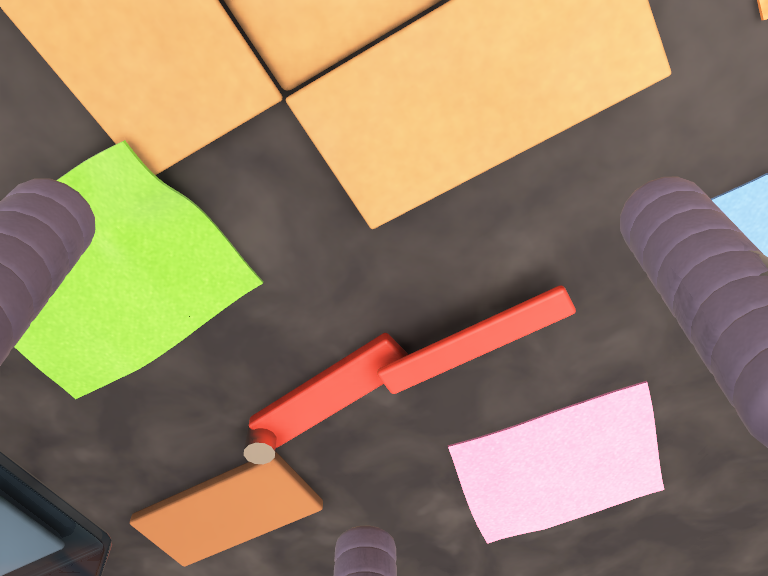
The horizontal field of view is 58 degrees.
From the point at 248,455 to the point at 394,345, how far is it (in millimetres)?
96

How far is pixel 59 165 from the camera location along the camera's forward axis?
11.05 inches

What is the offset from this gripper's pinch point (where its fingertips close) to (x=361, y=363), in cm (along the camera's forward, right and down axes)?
(20.6, -0.7, 2.5)

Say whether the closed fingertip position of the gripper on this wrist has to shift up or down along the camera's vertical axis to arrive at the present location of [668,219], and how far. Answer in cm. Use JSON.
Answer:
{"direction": "up", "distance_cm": 2.1}

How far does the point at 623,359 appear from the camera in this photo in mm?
352

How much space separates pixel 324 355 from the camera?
342 mm

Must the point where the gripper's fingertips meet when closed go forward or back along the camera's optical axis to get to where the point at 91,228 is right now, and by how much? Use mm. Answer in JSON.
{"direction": "back", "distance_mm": 19}

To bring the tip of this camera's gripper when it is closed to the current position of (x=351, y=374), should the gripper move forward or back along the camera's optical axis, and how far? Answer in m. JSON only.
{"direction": "forward", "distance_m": 0.210}

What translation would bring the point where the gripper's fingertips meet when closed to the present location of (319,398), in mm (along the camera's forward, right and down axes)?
(217, -28, 44)

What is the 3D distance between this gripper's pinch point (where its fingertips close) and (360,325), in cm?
20.3

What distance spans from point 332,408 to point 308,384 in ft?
0.06

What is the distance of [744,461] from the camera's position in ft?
1.31

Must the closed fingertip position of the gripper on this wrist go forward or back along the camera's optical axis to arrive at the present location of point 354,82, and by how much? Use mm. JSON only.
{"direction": "forward", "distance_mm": 126}

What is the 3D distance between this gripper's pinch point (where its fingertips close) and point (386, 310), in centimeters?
19.9

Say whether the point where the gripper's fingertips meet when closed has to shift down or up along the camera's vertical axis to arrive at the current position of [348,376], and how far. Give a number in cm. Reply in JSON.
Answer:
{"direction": "down", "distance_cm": 3.2}

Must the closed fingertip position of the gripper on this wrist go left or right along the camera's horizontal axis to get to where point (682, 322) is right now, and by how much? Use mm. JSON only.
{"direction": "right", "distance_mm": 43}

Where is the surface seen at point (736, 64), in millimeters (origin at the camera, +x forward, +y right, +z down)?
(269, 136, -86)

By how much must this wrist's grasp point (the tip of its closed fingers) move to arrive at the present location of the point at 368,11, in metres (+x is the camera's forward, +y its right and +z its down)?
(0.117, -0.001, -0.109)

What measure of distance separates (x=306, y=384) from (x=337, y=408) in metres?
0.02

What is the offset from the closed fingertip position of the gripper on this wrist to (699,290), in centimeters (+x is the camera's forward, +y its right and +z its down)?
(-4.1, 4.4, -1.1)
